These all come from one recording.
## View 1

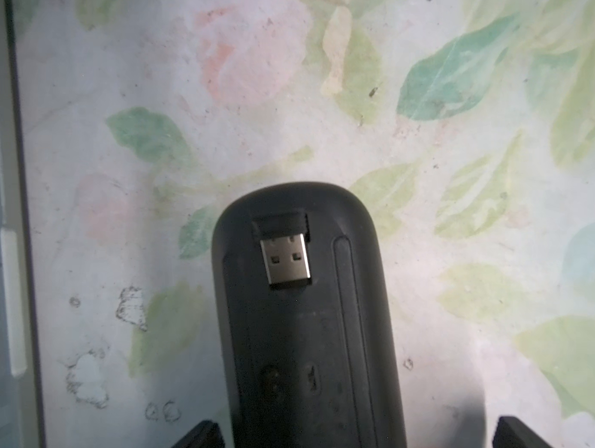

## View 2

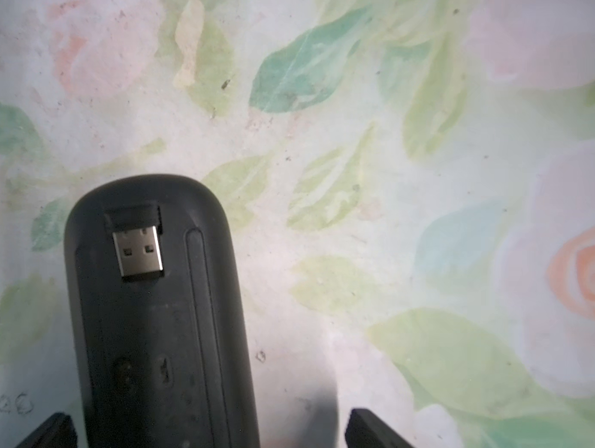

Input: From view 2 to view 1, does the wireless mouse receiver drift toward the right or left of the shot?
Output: right
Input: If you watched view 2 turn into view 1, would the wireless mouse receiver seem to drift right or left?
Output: right
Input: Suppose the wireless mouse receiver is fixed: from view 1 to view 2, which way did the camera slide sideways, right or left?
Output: right
